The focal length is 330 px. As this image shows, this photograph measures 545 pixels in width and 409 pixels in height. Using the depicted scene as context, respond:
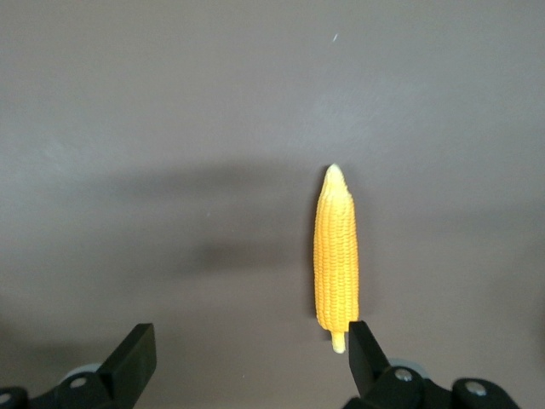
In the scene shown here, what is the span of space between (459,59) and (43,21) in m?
0.442

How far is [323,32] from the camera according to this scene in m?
0.342

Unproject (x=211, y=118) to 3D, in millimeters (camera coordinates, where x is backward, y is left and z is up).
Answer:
(-361, 69, 96)

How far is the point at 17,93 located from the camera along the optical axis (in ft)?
1.193

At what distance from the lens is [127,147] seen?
370 mm

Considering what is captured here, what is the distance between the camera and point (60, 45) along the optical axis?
1.159 feet

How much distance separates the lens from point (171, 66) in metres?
0.353

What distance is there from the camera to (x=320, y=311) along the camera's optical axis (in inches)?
14.13

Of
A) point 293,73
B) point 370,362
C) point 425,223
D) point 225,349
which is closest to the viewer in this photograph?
point 370,362

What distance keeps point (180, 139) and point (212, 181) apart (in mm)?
59

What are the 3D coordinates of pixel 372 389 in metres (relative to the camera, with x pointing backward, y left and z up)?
(-0.100, -0.030, -0.056)

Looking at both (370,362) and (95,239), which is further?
(95,239)

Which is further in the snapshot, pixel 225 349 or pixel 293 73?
pixel 225 349

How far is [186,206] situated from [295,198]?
0.411 feet

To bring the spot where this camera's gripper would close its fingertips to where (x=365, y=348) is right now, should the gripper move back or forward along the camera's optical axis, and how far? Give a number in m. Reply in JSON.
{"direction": "back", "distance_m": 0.042}

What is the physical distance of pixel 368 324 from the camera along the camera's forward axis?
395 millimetres

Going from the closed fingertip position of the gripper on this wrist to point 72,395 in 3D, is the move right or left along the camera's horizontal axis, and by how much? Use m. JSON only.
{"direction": "left", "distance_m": 0.049}

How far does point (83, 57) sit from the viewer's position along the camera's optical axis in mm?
355

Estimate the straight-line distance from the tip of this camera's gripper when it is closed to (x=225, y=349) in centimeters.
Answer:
27.4

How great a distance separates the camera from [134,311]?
1.319 ft

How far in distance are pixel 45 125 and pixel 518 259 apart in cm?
56.0

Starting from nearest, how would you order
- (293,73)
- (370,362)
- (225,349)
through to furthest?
(370,362) → (293,73) → (225,349)

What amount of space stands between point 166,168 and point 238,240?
116 millimetres

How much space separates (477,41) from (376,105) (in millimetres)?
119

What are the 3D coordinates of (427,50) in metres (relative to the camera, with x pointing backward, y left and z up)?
(-0.341, -0.159, 0.162)

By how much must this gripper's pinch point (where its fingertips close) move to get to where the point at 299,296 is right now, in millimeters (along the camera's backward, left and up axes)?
(-228, -40, -49)

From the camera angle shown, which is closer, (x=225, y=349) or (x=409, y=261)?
(x=409, y=261)
